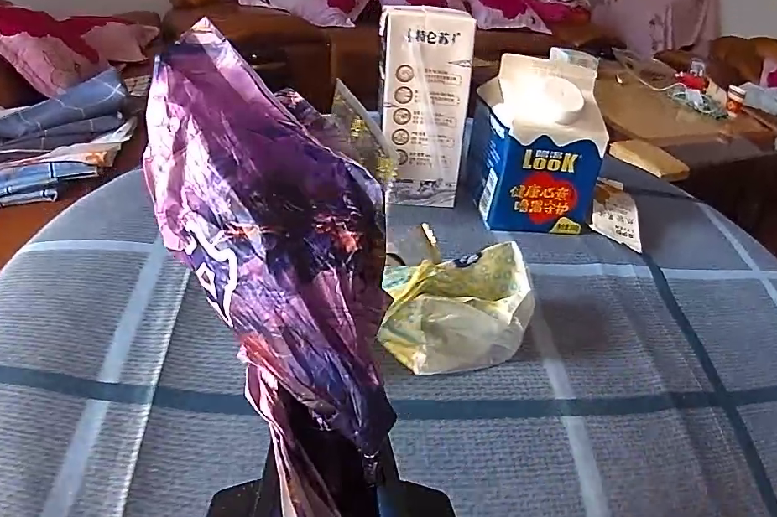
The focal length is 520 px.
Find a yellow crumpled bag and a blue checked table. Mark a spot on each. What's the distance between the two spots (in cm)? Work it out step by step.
Yellow crumpled bag: at (452, 306), depth ≈ 22.1 cm
Blue checked table: at (620, 439), depth ≈ 20.3 cm
Offset across the image ≈ 9.8 cm
Depth offset = 22.1 - 20.3 = 1.8 cm
Straight-line distance = sqrt(offset across the image^2 + depth offset^2) = sqrt(9.8^2 + 1.8^2) = 10.0 cm
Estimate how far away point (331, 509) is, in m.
0.09
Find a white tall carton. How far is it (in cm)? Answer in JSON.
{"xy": [425, 105], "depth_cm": 29.5}
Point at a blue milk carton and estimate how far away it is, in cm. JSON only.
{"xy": [542, 155], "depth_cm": 28.9}
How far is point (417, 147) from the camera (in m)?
0.32
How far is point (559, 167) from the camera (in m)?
0.29
